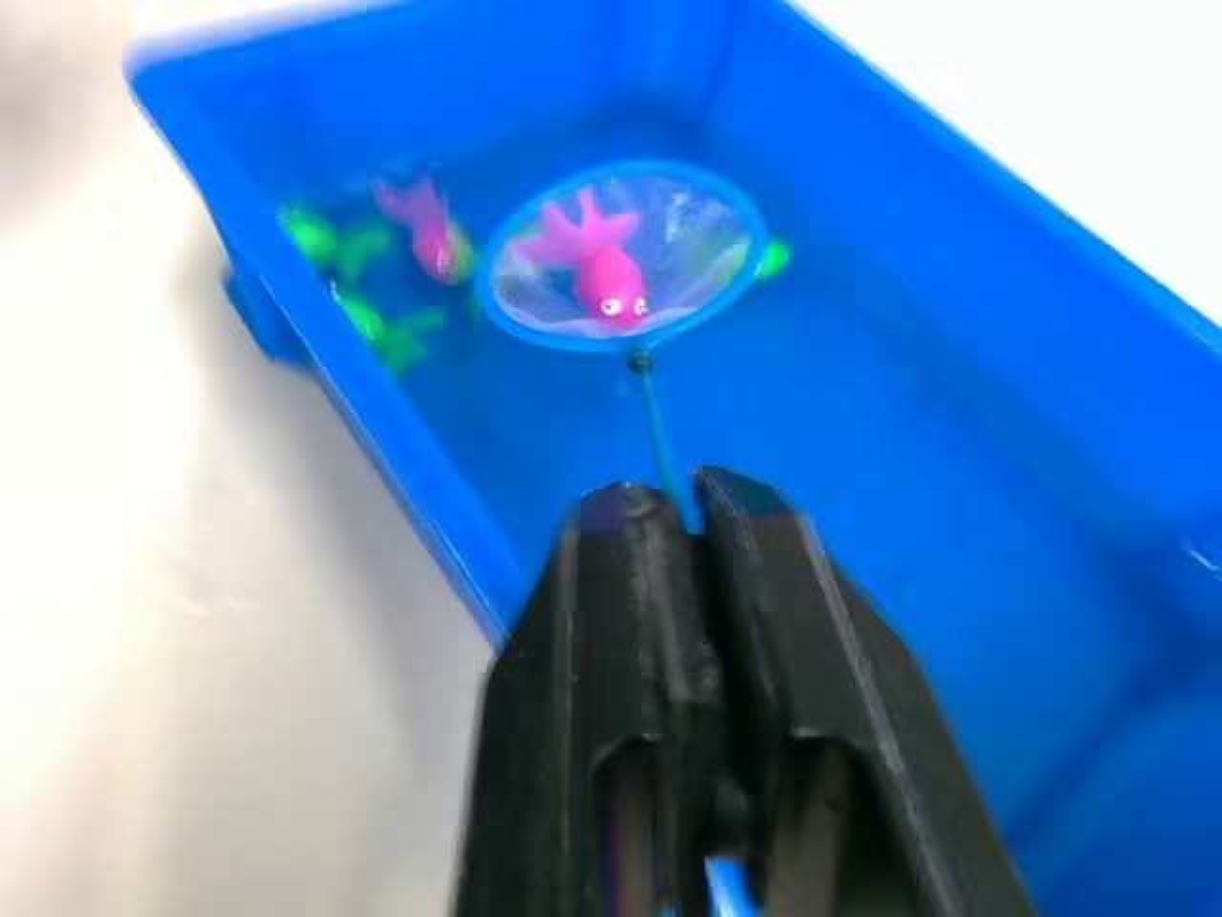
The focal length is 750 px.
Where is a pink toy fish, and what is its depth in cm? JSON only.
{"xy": [608, 285], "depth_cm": 19.4}
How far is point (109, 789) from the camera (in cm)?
19.1
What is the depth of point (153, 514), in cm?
23.0
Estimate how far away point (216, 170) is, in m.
0.19
